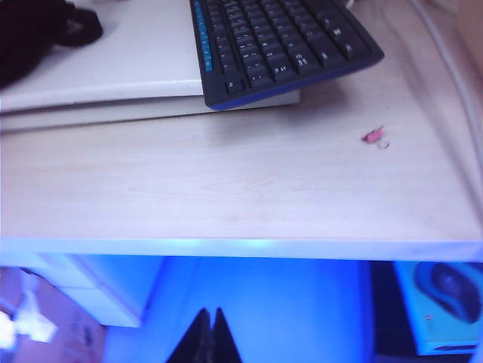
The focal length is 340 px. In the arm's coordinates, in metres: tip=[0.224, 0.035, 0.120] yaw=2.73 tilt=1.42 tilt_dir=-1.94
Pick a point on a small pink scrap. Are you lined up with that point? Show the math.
Small pink scrap: at (373, 138)
Spot straight below the gripper: below the picture
Error right in the picture ~ 0.096 m
Error up in the picture ~ 0.209 m
Picture right, in the arm's axes = (cos(yaw), sin(yaw)) = (cos(2.73), sin(2.73)) = (-0.916, 0.400)
Picture up, in the arm's axes = (-sin(yaw), cos(yaw)) = (-0.400, -0.916)
Move = error right * picture right + error up * picture up = 0.096 * (-0.916, 0.400) + 0.209 * (-0.400, -0.916) = (-0.172, -0.153) m
Target = tip + move = (0.224, 0.035) + (-0.172, -0.153) = (0.052, -0.118) m
Length of the move = sqrt((-0.172)**2 + (-0.153)**2) = 0.230 m
Lined up (within 0.02 m)? 0.230 >= 0.02, so no
